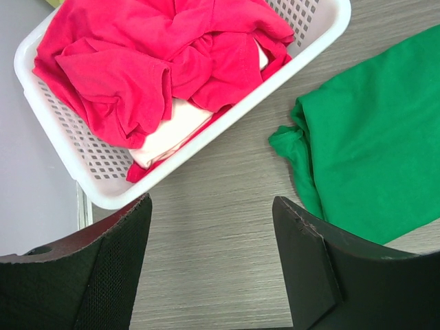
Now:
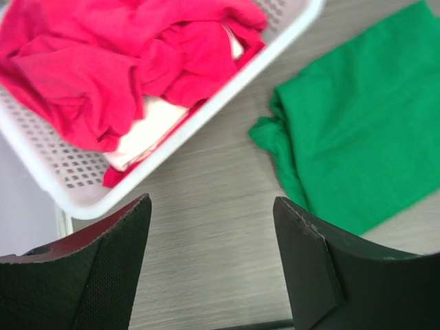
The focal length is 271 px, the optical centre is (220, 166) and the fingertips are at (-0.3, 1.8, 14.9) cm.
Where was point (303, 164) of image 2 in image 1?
[320, 173]
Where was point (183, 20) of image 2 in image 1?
[216, 31]
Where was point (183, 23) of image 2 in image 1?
[215, 32]
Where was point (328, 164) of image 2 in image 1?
[346, 175]
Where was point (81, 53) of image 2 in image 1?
[119, 56]
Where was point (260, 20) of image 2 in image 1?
[287, 34]
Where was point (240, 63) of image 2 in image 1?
[266, 73]
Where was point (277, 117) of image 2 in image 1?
[297, 126]
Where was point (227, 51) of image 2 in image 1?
[254, 62]
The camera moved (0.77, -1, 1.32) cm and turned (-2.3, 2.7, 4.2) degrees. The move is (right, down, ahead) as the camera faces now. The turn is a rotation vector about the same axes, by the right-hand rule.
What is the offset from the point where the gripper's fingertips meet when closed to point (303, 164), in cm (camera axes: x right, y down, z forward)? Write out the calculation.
In image 1: (320, 173)
Lens distortion: small
Corrected for the turn = (320, 173) rotated by (2.3, -2.7, -4.2) degrees = (306, 155)
Disparity in y = 155 - 164 = -9 px, too small to triangulate
Depth by eye ≈ 30.0 cm
Right of the camera = (x - centre x) * depth / focal length = (303 - 220) * 30.0 / 271 = 9.2 cm
Down from the camera = (y - centre y) * depth / focal length = (164 - 166) * 30.0 / 271 = -0.2 cm
Offset = (right, down, depth) - fingertips = (9.2, -0.2, 30.0) - (-0.3, 1.8, 14.9) = (9.5, -2.0, 15.1) cm
Would closing now pinch that exact spot? no
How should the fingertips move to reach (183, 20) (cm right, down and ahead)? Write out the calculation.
In image 1: (216, 31)
Lens distortion: small
Corrected for the turn = (216, 31) rotated by (2.3, -2.7, -4.2) degrees = (192, 18)
Disparity in x = 192 - 183 = 9 px, too small to triangulate
Depth by eye ≈ 28.7 cm
Right of the camera = (x - centre x) * depth / focal length = (183 - 220) * 28.7 / 271 = -3.9 cm
Down from the camera = (y - centre y) * depth / focal length = (20 - 166) * 28.7 / 271 = -15.5 cm
Offset = (right, down, depth) - fingertips = (-3.9, -15.5, 28.7) - (-0.3, 1.8, 14.9) = (-3.6, -17.3, 13.8) cm
Would closing now pinch that exact spot? no
